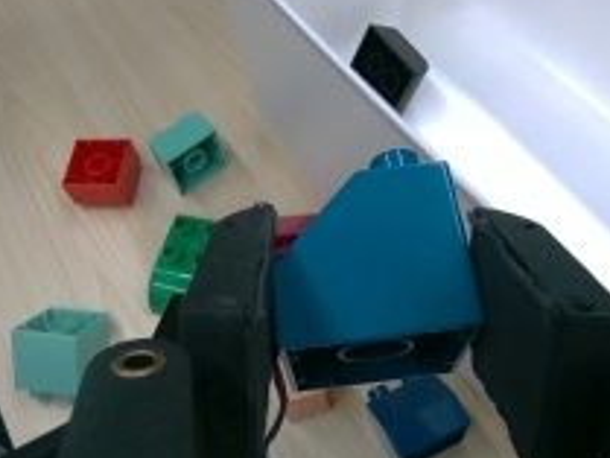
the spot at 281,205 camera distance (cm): 33.9
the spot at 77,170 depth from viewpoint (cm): 34.2
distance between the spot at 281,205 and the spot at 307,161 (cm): 4.5
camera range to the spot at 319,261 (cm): 9.5
